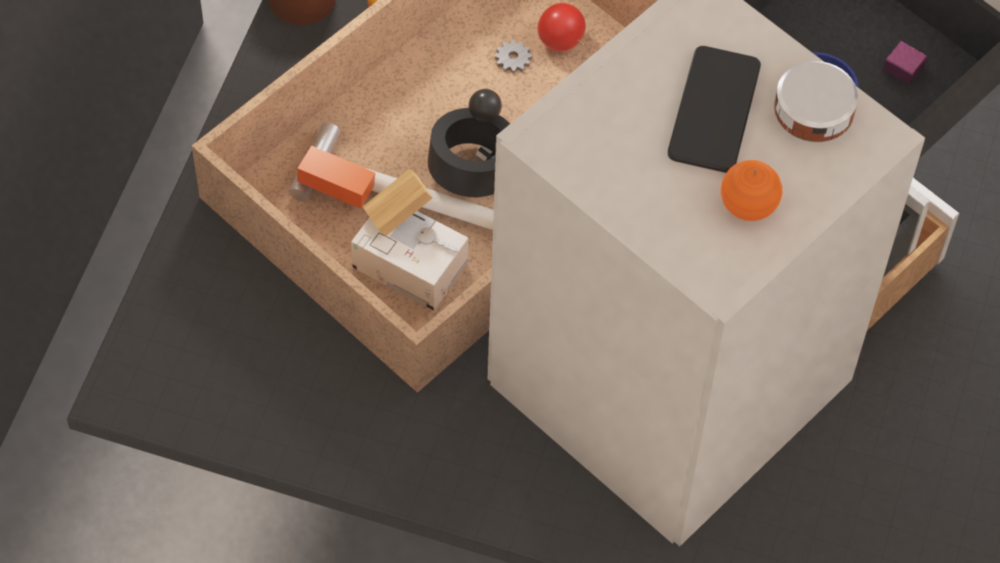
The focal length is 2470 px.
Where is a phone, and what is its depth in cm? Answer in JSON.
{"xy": [714, 108], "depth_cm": 260.7}
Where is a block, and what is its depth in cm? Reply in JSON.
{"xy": [336, 176], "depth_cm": 313.1}
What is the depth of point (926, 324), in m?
3.11
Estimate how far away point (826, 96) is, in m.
2.58
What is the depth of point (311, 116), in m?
3.24
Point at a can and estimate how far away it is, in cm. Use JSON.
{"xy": [816, 101], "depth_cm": 258.1}
